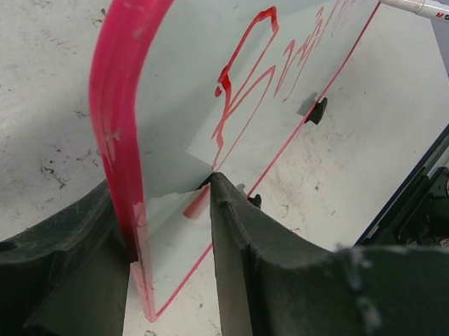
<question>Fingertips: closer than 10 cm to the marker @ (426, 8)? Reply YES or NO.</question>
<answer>NO</answer>
